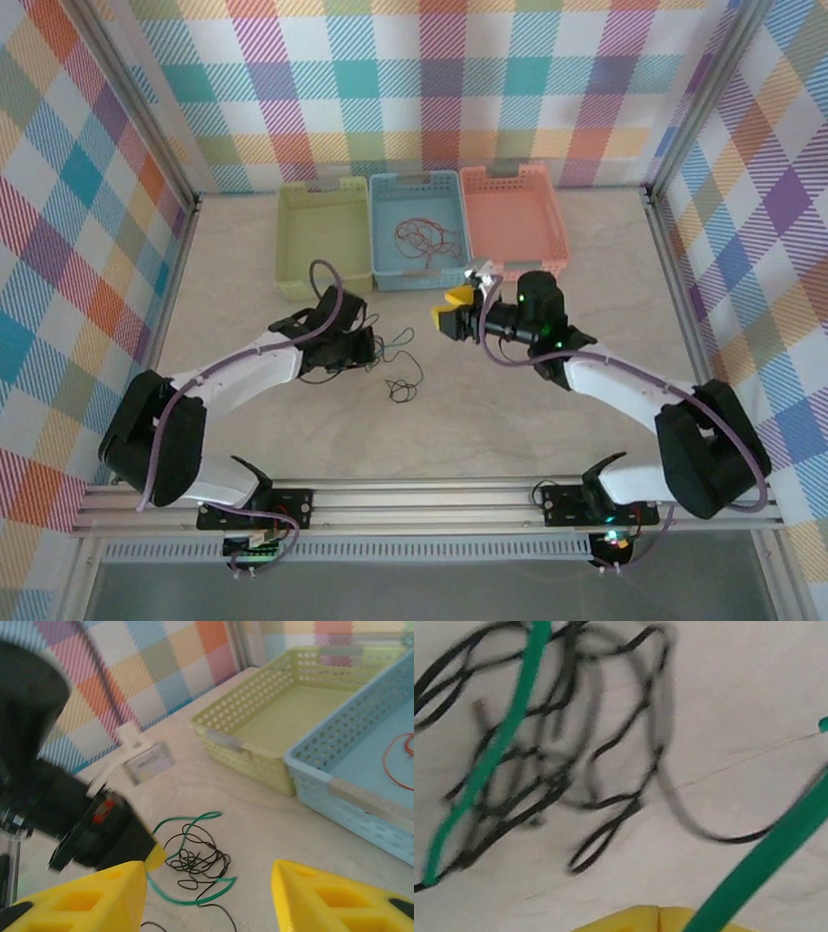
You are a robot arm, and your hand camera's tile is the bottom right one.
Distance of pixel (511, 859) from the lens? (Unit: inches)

Seen from the camera, pixel (511, 859) lies at a depth of 5.8 in.

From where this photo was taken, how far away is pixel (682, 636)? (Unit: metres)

Pixel (682, 636) appears at a camera distance of 0.151 m.

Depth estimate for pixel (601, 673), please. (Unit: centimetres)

The distance between the lens and pixel (601, 673) is 14.6 cm.

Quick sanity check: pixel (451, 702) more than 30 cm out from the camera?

No.

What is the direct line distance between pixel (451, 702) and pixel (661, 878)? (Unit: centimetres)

The 3D distance between pixel (451, 702) and pixel (661, 878) comes to 7.5 cm.

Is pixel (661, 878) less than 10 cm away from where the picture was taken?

No.

